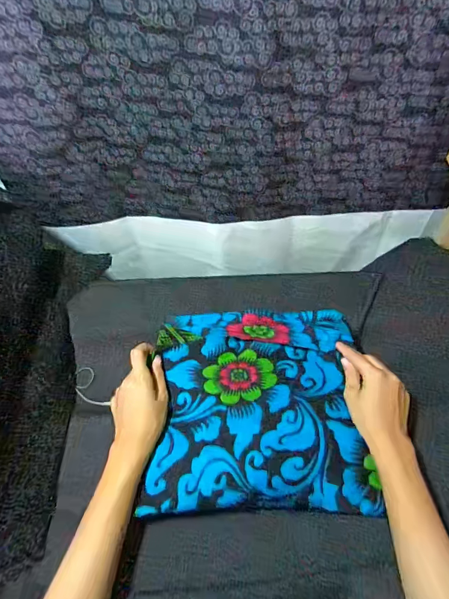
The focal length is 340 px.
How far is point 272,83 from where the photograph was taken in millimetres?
520

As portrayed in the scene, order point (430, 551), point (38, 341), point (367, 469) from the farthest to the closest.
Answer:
1. point (38, 341)
2. point (367, 469)
3. point (430, 551)

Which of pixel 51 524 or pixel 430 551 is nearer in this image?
pixel 430 551

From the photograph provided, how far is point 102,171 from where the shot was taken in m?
0.665

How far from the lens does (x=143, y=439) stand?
419 mm

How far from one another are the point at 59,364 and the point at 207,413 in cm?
25.7

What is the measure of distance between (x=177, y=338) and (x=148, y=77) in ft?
1.306

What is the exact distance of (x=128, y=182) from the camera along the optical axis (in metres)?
0.686

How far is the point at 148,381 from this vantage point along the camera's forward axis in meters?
0.446

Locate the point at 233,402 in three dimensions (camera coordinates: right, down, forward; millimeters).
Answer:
(11, 135, 452)

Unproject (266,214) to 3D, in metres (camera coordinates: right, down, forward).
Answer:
(0.089, -0.181, 0.733)

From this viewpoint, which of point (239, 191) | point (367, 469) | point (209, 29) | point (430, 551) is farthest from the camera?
point (239, 191)

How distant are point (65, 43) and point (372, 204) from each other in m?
0.606

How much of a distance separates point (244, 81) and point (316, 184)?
242 mm

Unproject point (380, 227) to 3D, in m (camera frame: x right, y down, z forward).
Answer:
(0.355, -0.163, 0.782)

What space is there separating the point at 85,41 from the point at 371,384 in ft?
2.009

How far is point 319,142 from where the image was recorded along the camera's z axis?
60.6cm

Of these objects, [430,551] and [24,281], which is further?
[24,281]

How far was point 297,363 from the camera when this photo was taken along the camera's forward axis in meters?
0.480

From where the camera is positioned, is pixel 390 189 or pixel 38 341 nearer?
pixel 38 341

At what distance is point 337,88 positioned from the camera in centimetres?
53.6

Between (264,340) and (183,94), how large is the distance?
40.1 cm

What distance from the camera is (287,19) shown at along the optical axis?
0.460 meters
